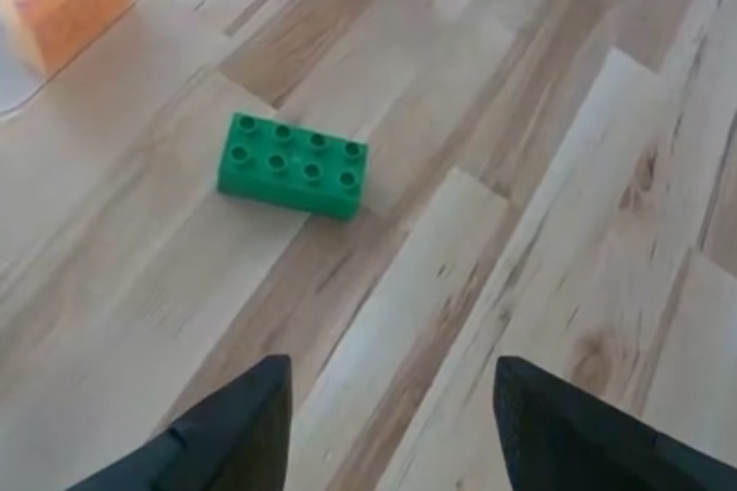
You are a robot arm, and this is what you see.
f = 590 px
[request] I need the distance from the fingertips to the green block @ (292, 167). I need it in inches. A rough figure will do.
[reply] 7 in
